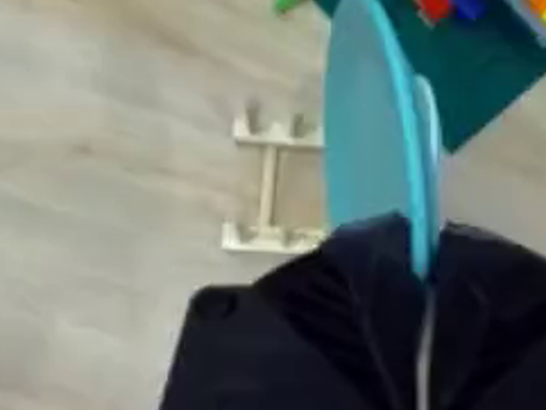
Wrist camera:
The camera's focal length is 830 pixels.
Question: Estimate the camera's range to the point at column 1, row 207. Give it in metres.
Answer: Around 0.531 metres

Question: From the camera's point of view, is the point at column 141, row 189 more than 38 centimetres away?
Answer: Yes

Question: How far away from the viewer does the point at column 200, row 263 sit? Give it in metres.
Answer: Around 0.523 metres

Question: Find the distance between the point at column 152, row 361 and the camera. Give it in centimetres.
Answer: Around 51.2 centimetres

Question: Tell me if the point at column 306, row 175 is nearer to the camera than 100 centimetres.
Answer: Yes

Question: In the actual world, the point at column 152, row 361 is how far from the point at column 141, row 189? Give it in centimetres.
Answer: Around 10.5 centimetres

